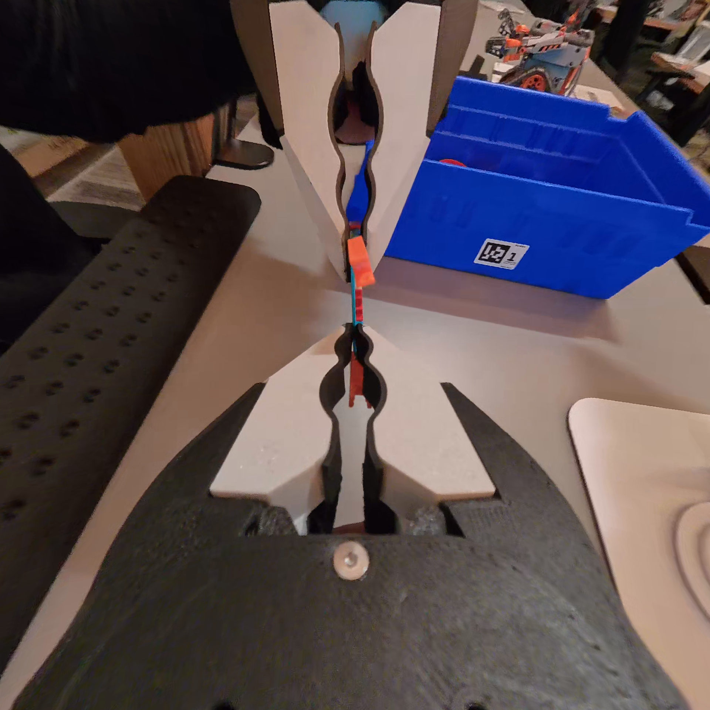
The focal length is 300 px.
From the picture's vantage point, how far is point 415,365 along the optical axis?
0.10 meters

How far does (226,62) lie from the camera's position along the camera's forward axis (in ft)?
0.71

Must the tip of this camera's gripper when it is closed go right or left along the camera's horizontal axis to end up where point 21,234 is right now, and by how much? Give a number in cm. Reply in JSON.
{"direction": "left", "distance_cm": 24.8}

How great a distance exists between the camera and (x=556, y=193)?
22.6 centimetres

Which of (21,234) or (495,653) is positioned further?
(21,234)

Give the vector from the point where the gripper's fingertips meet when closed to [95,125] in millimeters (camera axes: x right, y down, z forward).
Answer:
(-223, -181, 102)

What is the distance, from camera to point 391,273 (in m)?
0.30

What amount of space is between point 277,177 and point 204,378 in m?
0.29

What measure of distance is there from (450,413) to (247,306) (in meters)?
0.23

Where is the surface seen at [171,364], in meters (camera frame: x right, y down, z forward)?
(-0.138, 0.007, 0.223)

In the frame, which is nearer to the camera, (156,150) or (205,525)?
(205,525)

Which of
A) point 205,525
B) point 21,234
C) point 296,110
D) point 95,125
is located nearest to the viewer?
point 205,525

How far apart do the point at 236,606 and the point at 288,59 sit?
16.6cm

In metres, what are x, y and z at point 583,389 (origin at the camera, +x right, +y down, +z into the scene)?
(0.191, 0.029, 0.250)

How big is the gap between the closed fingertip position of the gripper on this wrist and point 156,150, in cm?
66.0

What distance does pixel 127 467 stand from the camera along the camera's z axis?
18.6 cm

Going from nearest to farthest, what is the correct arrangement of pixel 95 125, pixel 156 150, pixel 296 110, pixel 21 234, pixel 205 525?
pixel 205 525 → pixel 296 110 → pixel 21 234 → pixel 95 125 → pixel 156 150

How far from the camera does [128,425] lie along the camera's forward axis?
0.629 feet

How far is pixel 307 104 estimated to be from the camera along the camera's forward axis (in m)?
0.12

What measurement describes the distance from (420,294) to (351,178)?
0.707ft

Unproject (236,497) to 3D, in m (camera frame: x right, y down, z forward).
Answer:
(-0.025, 0.030, 0.063)

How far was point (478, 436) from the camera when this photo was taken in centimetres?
7.7

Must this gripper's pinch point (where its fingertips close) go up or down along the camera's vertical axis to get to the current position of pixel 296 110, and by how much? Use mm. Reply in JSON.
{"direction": "up", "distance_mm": 83}

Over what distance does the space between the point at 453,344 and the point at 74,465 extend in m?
0.27

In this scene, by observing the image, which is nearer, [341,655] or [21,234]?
[341,655]

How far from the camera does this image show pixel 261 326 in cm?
25.4

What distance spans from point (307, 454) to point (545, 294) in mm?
328
